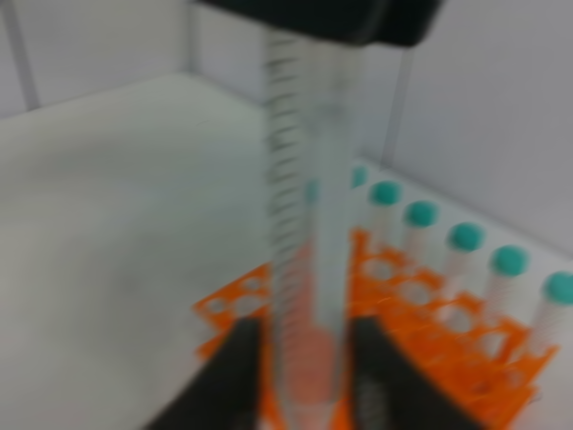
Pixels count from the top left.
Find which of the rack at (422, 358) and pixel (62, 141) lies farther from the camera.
pixel (62, 141)
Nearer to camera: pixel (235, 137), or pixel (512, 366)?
pixel (512, 366)
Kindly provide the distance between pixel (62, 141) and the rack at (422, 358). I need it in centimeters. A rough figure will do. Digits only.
52
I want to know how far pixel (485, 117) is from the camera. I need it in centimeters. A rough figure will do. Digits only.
55
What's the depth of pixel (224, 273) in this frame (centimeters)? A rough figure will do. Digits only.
50
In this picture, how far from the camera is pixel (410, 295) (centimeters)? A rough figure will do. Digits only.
41
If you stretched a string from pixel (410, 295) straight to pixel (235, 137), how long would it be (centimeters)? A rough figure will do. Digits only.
39
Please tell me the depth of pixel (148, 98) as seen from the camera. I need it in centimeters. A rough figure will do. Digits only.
80
